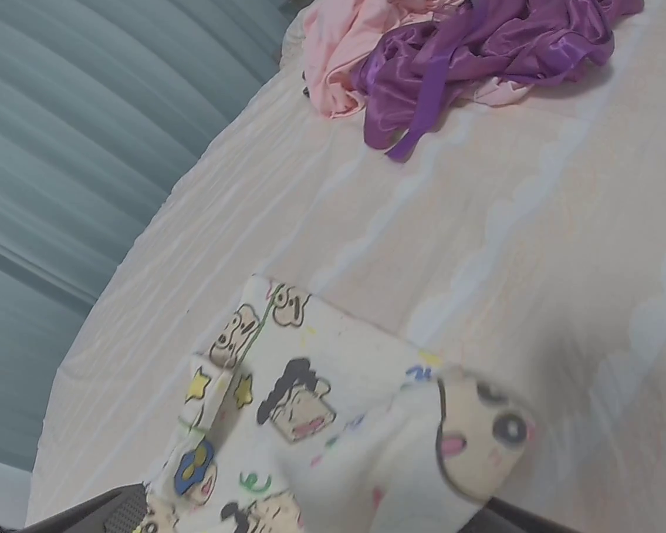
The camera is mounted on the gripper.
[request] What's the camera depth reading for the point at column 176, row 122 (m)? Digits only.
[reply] 1.108
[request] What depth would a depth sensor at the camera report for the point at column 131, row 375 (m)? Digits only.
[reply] 0.316
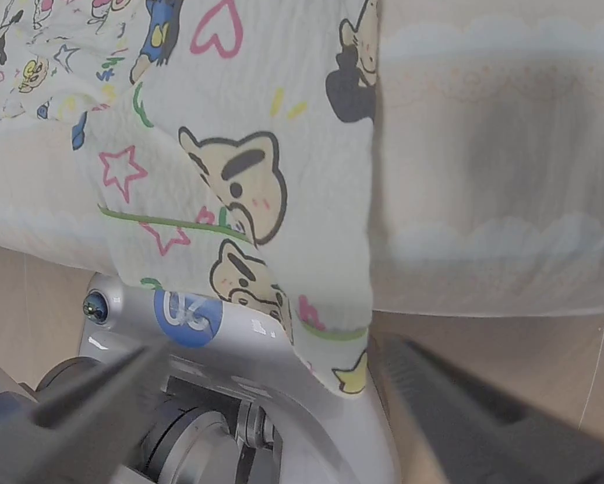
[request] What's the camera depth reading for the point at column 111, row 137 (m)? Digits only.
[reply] 0.137
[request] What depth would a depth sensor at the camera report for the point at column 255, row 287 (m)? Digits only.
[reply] 0.128
